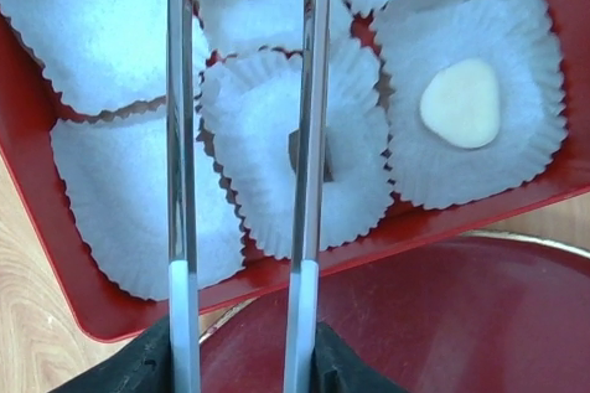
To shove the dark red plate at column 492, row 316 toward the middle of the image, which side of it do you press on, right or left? right
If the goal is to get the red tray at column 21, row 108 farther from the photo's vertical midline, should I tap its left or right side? right
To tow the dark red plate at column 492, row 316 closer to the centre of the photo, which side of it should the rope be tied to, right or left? left
